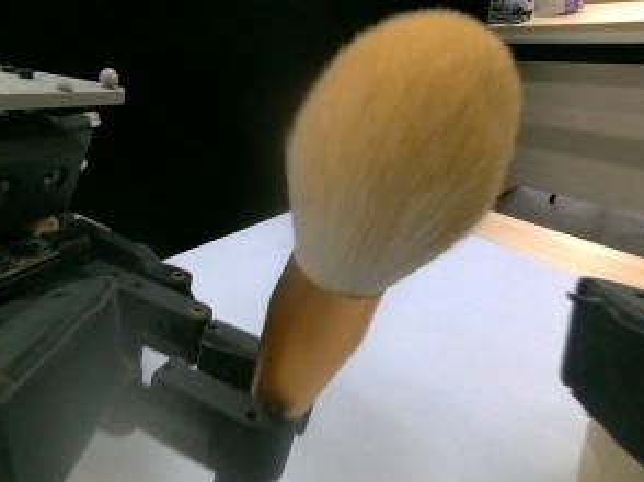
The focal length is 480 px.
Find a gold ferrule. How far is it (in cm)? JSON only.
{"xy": [318, 320], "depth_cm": 10.2}
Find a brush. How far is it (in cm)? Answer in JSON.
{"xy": [366, 226], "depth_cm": 8.2}
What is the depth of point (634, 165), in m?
1.294
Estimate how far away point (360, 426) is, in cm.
28.6
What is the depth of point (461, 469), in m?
0.252
